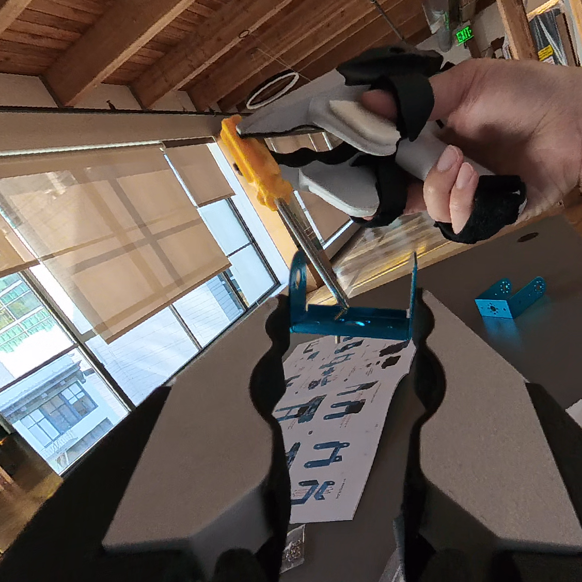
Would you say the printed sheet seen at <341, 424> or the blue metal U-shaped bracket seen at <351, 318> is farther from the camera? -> The printed sheet.
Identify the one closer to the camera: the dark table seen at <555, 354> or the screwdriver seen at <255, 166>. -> The screwdriver.
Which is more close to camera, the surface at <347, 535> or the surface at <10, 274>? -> The surface at <347, 535>.
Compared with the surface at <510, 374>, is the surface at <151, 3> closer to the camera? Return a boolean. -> False
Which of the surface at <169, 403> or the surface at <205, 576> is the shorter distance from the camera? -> The surface at <205, 576>.
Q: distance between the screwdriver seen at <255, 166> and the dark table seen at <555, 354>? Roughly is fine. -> 0.32 m.
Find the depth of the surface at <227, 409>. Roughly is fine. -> 0.09 m.
